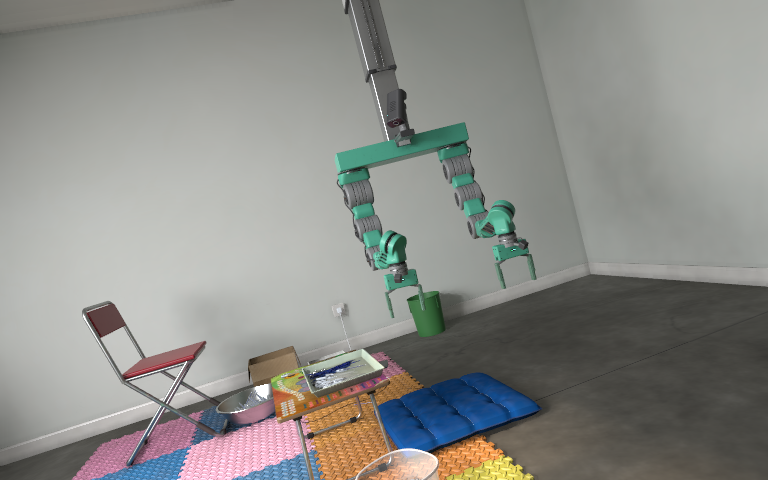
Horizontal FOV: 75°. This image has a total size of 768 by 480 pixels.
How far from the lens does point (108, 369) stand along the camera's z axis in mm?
3236

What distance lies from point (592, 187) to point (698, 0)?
57.67 inches

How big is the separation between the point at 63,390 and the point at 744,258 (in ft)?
13.57

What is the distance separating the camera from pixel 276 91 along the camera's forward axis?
352.9 cm

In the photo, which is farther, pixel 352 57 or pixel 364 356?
pixel 352 57

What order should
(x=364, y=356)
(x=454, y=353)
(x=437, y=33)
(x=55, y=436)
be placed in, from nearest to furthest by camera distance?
(x=364, y=356) < (x=454, y=353) < (x=55, y=436) < (x=437, y=33)

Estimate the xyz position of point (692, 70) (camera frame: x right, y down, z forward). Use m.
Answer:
(1.707, -0.938, 2.766)

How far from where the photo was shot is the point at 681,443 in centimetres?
148.6

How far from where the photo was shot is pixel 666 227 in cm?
323.0

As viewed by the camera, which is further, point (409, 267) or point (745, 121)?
point (409, 267)

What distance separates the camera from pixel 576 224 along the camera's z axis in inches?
160.72

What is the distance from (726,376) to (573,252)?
230.8 centimetres

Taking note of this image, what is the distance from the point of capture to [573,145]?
3897 mm

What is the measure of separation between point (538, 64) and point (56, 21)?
11.244 ft

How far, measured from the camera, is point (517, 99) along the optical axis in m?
3.98

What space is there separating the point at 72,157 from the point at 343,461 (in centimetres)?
264.4

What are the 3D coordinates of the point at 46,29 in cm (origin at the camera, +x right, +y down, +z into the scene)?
(-215.5, -134.4, 319.2)

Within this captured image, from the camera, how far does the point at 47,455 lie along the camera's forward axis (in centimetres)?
303.8

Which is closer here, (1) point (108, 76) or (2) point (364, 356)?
(2) point (364, 356)

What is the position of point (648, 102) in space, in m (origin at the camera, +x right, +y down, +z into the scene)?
(1.644, -0.854, 3.107)

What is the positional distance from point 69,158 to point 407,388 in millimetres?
2579

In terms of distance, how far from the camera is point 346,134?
3642mm

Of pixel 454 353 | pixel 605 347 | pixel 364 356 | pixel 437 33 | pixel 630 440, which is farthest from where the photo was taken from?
pixel 437 33
